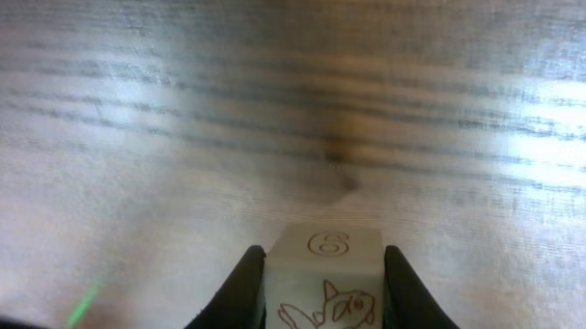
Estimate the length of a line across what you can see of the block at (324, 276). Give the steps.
Physical size ≈ 2.7 cm
Edge pixels: (263, 276), (383, 276)
Size in the image = 383 - 263 = 120 px
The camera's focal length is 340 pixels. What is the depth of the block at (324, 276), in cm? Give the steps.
Depth = focal length × physical size / size in the image = 340 × 2.7 / 120 = 7.7 cm
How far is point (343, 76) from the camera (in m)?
0.086
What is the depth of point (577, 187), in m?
0.096
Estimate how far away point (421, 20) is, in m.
0.074
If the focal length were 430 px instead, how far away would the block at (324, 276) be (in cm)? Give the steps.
Depth = focal length × physical size / size in the image = 430 × 2.7 / 120 = 9.7 cm
